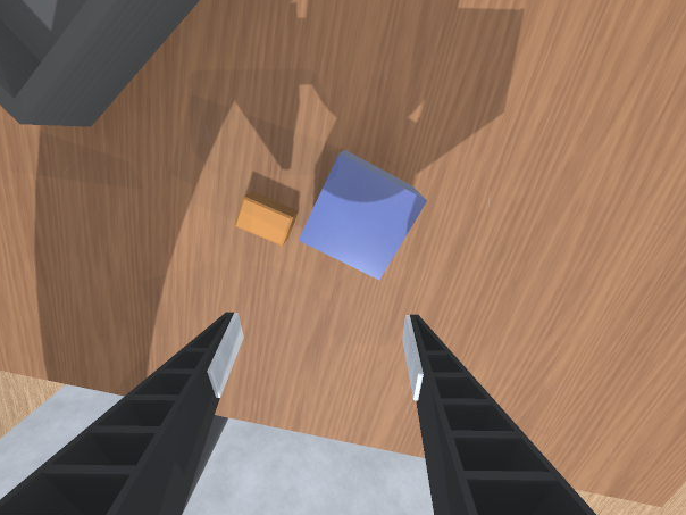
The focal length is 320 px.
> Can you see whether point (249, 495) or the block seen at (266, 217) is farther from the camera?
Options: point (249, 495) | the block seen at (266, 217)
point (249, 495)
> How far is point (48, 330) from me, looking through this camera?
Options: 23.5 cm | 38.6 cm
23.5 cm
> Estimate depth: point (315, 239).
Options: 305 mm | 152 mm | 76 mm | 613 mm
152 mm
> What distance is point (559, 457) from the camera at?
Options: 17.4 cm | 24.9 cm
24.9 cm
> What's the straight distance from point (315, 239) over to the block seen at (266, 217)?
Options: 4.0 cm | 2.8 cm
4.0 cm
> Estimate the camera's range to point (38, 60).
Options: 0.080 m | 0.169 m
0.169 m
